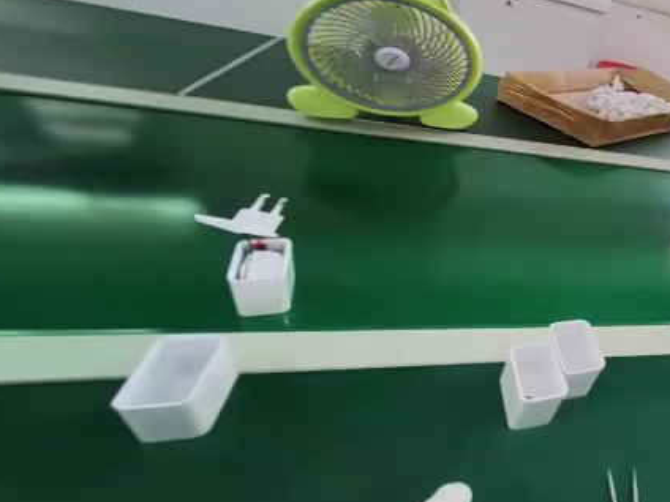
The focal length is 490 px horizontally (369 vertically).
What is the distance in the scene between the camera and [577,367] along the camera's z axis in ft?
1.211

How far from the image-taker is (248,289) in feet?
1.669

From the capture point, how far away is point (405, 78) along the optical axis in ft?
2.460

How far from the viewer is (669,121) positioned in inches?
31.42

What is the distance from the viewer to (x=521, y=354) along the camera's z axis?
39.2 centimetres

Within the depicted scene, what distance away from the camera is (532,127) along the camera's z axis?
0.861m

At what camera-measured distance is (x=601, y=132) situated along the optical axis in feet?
2.389
